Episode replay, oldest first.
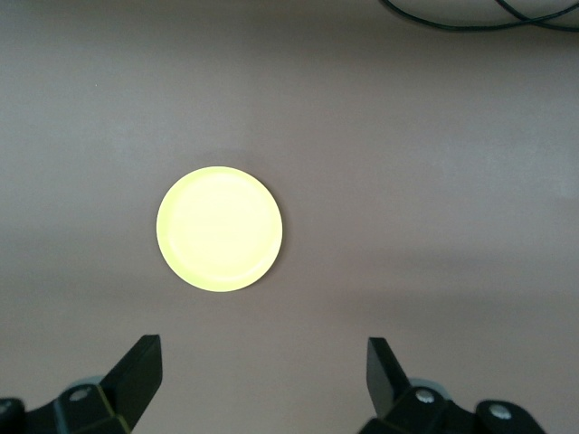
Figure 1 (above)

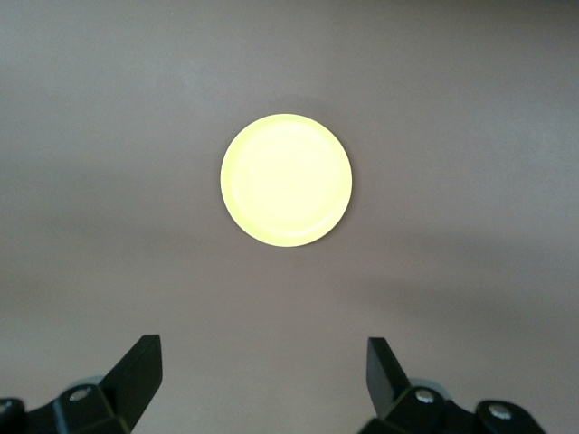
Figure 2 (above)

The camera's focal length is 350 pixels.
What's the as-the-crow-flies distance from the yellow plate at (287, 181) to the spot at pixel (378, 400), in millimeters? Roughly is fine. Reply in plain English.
About 395 millimeters apart.
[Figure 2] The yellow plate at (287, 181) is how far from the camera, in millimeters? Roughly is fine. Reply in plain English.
The depth is 503 millimeters.
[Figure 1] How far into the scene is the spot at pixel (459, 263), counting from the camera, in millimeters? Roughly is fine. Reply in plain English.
Depth: 526 millimeters.
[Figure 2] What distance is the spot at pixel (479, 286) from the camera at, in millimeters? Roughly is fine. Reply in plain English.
Maybe 495 millimeters.
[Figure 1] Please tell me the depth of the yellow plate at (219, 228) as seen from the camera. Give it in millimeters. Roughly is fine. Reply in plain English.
That's 527 millimeters.
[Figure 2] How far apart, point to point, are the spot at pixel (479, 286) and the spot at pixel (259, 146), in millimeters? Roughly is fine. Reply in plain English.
Roughly 373 millimeters.
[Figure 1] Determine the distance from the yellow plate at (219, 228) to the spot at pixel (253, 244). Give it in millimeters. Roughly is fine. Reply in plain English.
About 57 millimeters apart.
